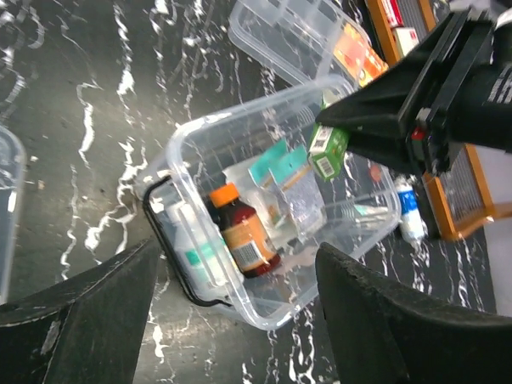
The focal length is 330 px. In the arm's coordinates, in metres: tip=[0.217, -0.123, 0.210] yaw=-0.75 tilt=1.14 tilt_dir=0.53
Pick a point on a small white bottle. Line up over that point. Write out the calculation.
Small white bottle: pixel (200, 280)
Going straight down, the gripper lands at: (128, 259)
Error right in the picture ≈ 0.064 m
Error up in the picture ≈ -0.020 m
Picture right, in the arm's axes = (cos(yaw), sin(yaw)) = (cos(-0.75), sin(-0.75)) = (0.732, -0.682)
Picture up, in the arm's axes = (-sin(yaw), cos(yaw)) = (0.682, 0.732)
Move = error right × picture right + error up × picture up = 0.064 × (0.732, -0.682) + (-0.020) × (0.682, 0.732) = (0.033, -0.058) m
Target = tip + move = (0.217, -0.123) + (0.033, -0.058) = (0.250, -0.181) m
Distance to move = √(0.033² + (-0.058)²) = 0.067 m
Lined up before the move (within 0.02 m)? 0.067 ≥ 0.02, so no
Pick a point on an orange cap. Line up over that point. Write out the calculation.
Orange cap: pixel (225, 194)
Going straight down, the gripper lands at: (128, 259)
Error right in the picture ≈ 0.084 m
Error up in the picture ≈ 0.066 m
Picture right, in the arm's axes = (cos(yaw), sin(yaw)) = (cos(-0.75), sin(-0.75)) = (0.732, -0.682)
Picture up, in the arm's axes = (-sin(yaw), cos(yaw)) = (0.682, 0.732)
Move = error right × picture right + error up × picture up = 0.084 × (0.732, -0.682) + 0.066 × (0.682, 0.732) = (0.107, -0.009) m
Target = tip + move = (0.217, -0.123) + (0.107, -0.009) = (0.324, -0.132) m
Distance to move = √(0.107² + (-0.009)²) = 0.107 m
Lined up before the move (within 0.02 m)? 0.107 ≥ 0.02, so no
